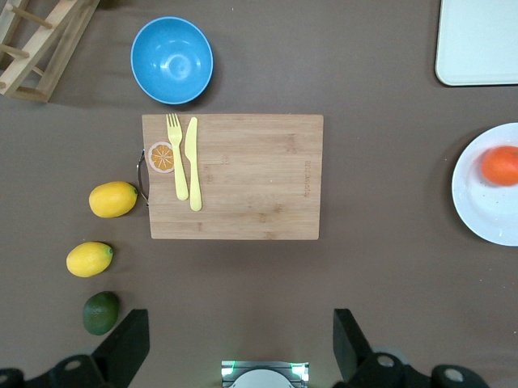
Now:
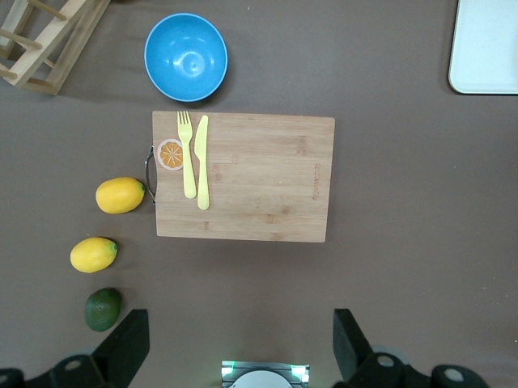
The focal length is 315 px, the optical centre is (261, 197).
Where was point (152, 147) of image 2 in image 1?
[143, 150]
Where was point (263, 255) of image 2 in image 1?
[257, 254]
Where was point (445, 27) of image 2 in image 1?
[430, 19]
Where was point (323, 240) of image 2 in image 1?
[316, 237]
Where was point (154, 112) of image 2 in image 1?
[143, 116]
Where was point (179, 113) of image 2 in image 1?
[168, 116]
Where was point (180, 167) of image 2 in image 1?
[172, 170]
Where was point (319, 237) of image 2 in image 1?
[312, 234]
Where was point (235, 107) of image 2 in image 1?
[223, 108]
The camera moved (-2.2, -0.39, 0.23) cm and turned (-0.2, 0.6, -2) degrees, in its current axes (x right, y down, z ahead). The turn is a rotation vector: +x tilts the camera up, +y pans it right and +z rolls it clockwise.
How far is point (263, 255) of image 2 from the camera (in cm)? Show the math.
Match in image 1: (257, 254)
Lens distortion: small
Without the rotation = (257, 254) rotated by (0.2, -0.6, 2) degrees = (252, 253)
Parallax in x = 252 - 263 = -11 px
Pixels from centre = 252 - 261 = -9 px
Depth = (focal length * move right - pixels from centre * move ahead) / parallax = (315 * (-2.2) - (-9) * 0.23) / (-11) = (-693 - (-2.07)) / (-11) = -690.93 / (-11) = 62.8 cm
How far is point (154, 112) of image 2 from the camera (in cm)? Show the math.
Match in image 1: (143, 116)
Lens distortion: small
Without the rotation = (143, 116) rotated by (0.2, -0.6, 2) degrees = (142, 110)
Parallax in x = 142 - 154 = -12 px
Pixels from centre = 142 - 261 = -119 px
Depth = (focal length * move right - pixels from centre * move ahead) / parallax = (315 * (-2.2) - (-119) * 0.23) / (-12) = (-693 - (-27.37)) / (-12) = -665.63 / (-12) = 55.5 cm
